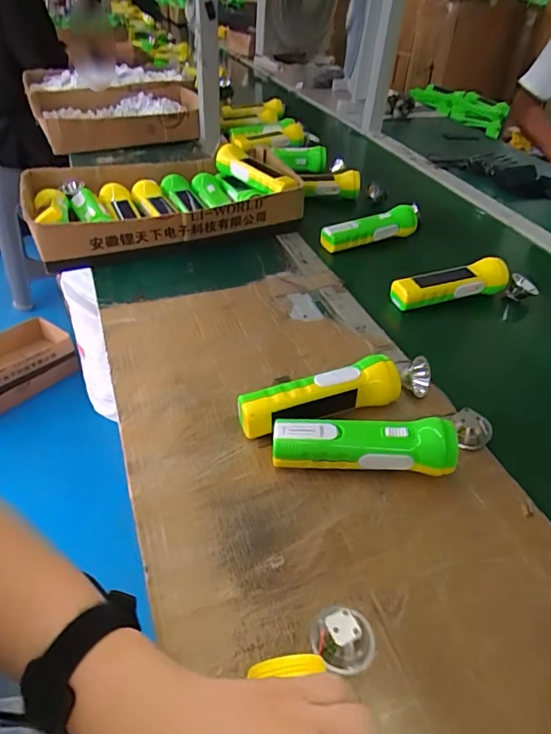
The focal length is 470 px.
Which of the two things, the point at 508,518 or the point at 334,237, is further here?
the point at 334,237

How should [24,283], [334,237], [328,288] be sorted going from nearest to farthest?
[328,288], [334,237], [24,283]

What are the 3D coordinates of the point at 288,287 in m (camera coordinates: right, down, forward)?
(0.018, -0.113, 0.670)

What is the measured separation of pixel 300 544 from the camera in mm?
389

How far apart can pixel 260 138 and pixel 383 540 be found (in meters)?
0.963

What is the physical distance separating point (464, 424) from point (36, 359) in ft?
4.224

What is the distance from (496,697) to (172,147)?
3.570ft

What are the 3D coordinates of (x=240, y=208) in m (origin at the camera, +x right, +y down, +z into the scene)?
(-0.053, -0.241, 0.716)

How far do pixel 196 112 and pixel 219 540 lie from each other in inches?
38.84

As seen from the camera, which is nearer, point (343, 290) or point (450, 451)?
point (450, 451)

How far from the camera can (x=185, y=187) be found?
0.825m

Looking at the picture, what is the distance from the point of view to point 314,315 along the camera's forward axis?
0.631 metres

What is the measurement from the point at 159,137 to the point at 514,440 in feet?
3.221

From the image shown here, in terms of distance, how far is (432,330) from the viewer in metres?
0.725

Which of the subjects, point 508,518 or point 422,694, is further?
point 508,518

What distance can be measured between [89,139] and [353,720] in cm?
113.7

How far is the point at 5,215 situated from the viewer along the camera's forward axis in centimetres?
158.6

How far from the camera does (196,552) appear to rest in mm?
381

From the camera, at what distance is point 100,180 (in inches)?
30.86

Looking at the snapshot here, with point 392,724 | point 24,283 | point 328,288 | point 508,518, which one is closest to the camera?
point 392,724

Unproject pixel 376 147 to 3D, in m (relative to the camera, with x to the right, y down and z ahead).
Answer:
(0.259, -0.563, 1.212)

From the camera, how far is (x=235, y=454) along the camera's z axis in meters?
0.452

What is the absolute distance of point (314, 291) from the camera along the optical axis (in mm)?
664
